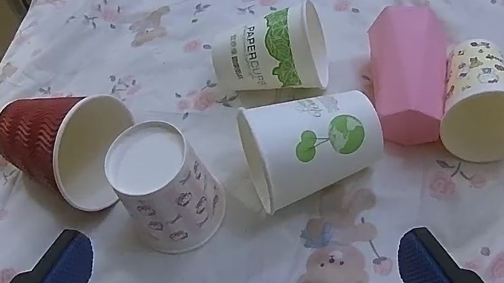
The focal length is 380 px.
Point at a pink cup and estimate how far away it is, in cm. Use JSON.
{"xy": [406, 81], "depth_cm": 24.0}
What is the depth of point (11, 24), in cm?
83.2
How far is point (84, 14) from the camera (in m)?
0.443
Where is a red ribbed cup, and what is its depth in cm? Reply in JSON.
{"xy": [42, 132], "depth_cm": 23.7}
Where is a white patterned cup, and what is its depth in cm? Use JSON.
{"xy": [169, 193], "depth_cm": 20.7}
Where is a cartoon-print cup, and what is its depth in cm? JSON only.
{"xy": [488, 99], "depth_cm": 20.1}
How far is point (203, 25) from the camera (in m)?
0.391
